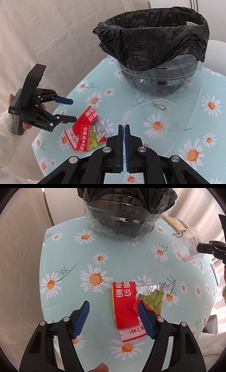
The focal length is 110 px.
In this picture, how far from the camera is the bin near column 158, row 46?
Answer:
12.5 centimeters
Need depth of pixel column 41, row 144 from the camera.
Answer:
30.0 centimeters
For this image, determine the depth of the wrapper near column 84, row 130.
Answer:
26.3 centimeters
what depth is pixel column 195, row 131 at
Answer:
17.1 centimeters
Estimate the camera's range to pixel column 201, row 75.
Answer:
25.0 centimeters
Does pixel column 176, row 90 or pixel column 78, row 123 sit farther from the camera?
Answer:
pixel column 78, row 123
